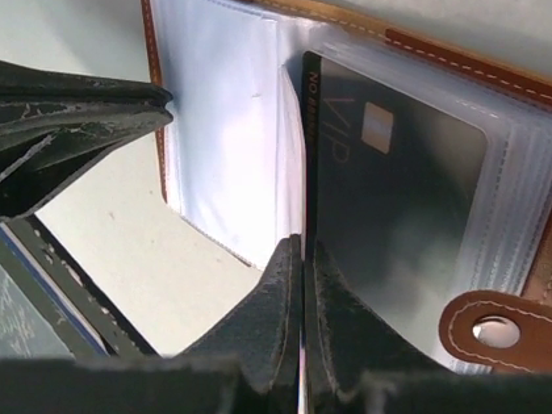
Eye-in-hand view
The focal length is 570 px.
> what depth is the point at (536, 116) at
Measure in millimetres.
Approximately 109 mm.
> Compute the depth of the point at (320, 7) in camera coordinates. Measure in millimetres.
Approximately 146 mm.
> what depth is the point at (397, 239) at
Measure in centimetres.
Approximately 14.2 cm.
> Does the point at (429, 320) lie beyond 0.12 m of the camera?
Yep.
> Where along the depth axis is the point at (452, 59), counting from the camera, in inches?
Approximately 4.9 in.
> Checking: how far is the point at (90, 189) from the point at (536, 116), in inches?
Approximately 10.1 in.
